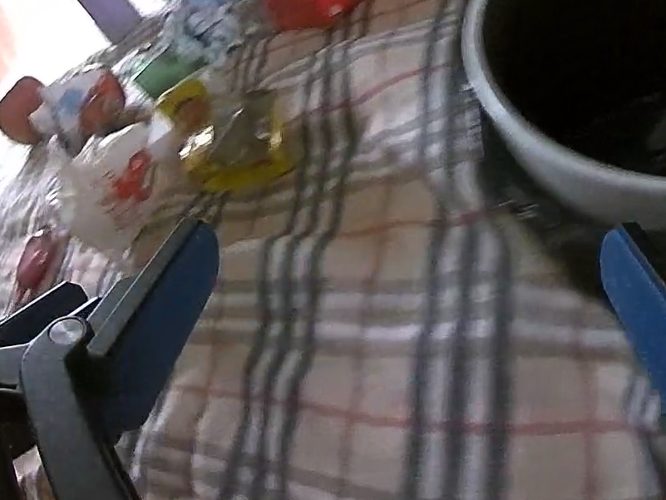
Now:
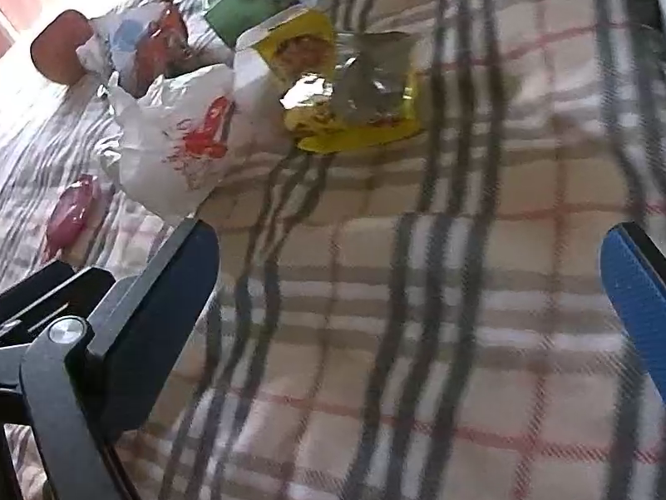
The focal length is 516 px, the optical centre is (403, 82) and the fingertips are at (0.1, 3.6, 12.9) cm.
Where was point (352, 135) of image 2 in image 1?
[244, 176]
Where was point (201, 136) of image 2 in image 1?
[127, 184]
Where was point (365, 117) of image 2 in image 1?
[249, 160]
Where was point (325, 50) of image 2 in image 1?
[205, 109]
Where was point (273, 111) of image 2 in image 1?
[179, 160]
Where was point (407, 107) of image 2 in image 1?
[274, 151]
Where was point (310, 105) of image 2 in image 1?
[195, 155]
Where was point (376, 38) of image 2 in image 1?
[253, 95]
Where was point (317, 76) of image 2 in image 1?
[209, 129]
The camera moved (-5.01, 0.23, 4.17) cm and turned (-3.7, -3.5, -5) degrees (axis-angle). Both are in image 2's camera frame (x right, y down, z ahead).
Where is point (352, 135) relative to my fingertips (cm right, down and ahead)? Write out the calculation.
Same point in image 1: (244, 176)
Lens distortion: too large to triangulate
Estimated depth ≈ 22.1 cm
Right of the camera = (x - centre x) * depth / focal length = (352 - 403) * 22.1 / 516 = -2.2 cm
Down from the camera = (y - centre y) * depth / focal length = (135 - 82) * 22.1 / 516 = 2.3 cm
From the fingertips = (right, down, depth) - fingertips = (-2.2, 2.3, 22.1) - (0.1, 3.6, 12.9) = (-2.3, -1.3, 9.2) cm
Would the fingertips close on that exact spot? no
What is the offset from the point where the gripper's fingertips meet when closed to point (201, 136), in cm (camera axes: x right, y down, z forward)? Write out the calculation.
Same point in image 1: (127, 184)
Lens distortion: too large to triangulate
Estimated depth ≈ 22.3 cm
Right of the camera ≈ -9.3 cm
Down from the camera ≈ 2.5 cm
From the fingertips = (right, down, depth) - fingertips = (-9.3, 2.5, 22.3) - (0.1, 3.6, 12.9) = (-9.4, -1.1, 9.4) cm
Would the fingertips close on that exact spot? no
